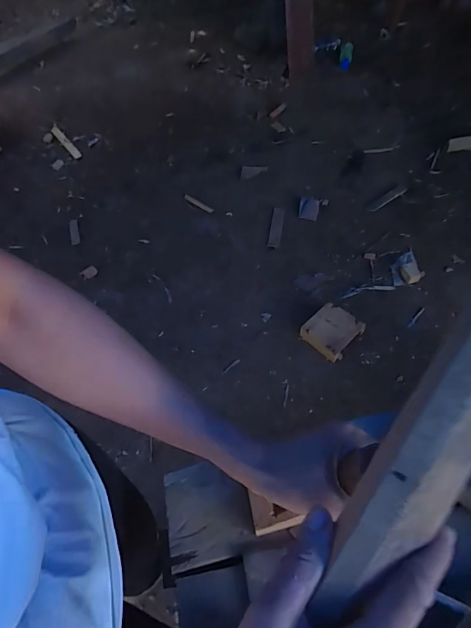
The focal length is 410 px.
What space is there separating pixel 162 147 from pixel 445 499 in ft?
6.62

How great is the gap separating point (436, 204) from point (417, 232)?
0.19 metres

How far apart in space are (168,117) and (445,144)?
1342 mm

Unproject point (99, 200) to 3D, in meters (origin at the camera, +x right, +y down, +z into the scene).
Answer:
(-0.608, -0.510, 1.824)

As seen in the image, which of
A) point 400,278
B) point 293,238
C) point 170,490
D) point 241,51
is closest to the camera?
point 170,490

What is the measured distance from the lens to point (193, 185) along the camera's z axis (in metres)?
1.82

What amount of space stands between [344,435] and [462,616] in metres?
0.27

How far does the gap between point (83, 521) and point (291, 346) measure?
1.10m

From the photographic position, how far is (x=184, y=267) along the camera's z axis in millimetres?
1581

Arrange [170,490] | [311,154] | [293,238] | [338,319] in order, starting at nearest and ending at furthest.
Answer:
[170,490] → [338,319] → [293,238] → [311,154]

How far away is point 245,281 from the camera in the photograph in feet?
5.00

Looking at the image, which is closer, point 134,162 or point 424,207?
point 424,207

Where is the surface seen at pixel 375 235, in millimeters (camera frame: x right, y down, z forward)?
(555, -311, 1613)

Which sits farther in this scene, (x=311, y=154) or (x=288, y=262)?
(x=311, y=154)

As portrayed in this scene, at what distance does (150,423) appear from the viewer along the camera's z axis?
0.31 metres

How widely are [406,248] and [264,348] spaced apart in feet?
2.25

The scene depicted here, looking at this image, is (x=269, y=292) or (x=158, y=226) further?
(x=158, y=226)

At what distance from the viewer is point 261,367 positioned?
135.4 cm

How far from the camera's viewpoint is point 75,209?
71.75 inches

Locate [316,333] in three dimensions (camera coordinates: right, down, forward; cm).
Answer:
(26.9, 6.4, 134.4)

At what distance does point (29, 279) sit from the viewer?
278 mm

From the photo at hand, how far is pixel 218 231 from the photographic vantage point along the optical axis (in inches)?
65.72

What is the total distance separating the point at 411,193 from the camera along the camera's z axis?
67.64 inches
